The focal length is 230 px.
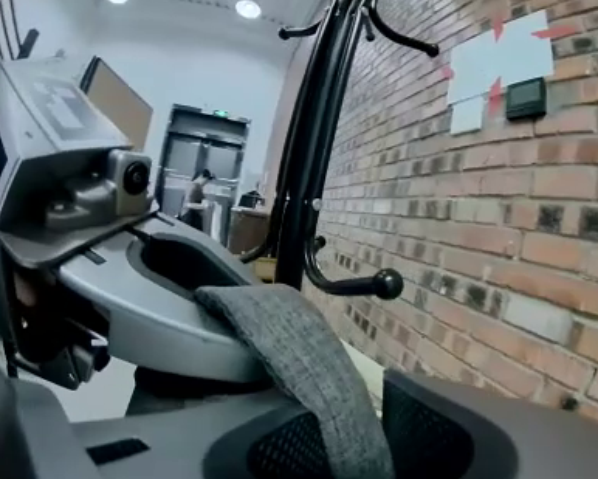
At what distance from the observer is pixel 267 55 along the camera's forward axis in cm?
414.5

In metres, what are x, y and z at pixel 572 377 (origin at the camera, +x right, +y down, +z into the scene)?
(0.393, 0.211, 0.159)

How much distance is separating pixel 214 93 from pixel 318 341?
16.823 ft

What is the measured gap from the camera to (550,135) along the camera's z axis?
244 millimetres

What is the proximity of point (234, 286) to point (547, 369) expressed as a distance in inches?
18.16

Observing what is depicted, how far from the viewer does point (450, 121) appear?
48.9cm

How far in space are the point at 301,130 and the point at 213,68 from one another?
16.898 feet

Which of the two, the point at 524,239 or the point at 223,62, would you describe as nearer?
the point at 524,239

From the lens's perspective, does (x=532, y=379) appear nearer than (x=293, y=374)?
No

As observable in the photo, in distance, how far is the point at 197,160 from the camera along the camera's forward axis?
4.388 metres

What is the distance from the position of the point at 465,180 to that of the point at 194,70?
519.8 centimetres

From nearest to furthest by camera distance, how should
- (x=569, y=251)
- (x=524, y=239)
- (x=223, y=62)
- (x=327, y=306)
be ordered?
(x=569, y=251) < (x=524, y=239) < (x=327, y=306) < (x=223, y=62)

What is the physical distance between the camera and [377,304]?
69.6 centimetres

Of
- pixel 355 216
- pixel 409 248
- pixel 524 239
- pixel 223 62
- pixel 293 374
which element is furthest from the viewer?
pixel 223 62

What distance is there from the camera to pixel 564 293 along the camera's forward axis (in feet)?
0.667

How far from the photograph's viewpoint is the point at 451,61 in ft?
1.600

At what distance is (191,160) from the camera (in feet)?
14.304

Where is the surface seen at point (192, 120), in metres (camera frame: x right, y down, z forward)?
(-2.040, -2.166, 4.219)

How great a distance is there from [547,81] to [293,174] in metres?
0.518

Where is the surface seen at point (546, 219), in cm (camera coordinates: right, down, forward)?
(40.0, -4.4, 25.0)

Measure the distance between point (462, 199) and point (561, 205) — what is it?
221 mm

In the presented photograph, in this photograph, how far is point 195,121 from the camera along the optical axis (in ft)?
13.896

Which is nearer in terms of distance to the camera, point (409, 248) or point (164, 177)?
point (409, 248)
